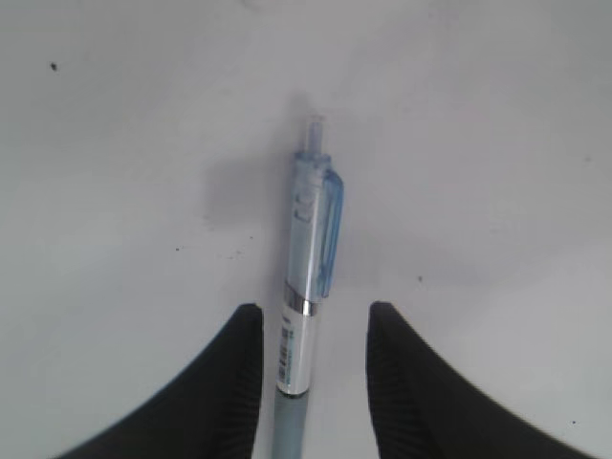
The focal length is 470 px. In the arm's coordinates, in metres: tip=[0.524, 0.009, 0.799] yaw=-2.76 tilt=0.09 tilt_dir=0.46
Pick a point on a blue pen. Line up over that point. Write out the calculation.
Blue pen: pixel (308, 277)
Spot straight below the gripper: (322, 280)
Offset right in the image: about -0.004 m
Offset up in the image: about 0.001 m
Image right, in the arm's axes = (cos(yaw), sin(yaw)) = (cos(-2.76), sin(-2.76)) = (-0.928, -0.372)
Image up, in the arm's axes = (-sin(yaw), cos(yaw)) = (0.372, -0.928)
Move = offset right * image right + offset up * image up = -0.004 * (-0.928, -0.372) + 0.001 * (0.372, -0.928) = (0.004, 0.001) m
Target = tip + move = (0.524, 0.009) + (0.004, 0.001) = (0.528, 0.010) m
Length of the move = sqrt(0.004^2 + 0.001^2) = 0.004 m
Lined up before the move (within 0.02 m)? 0.004 < 0.02, so yes
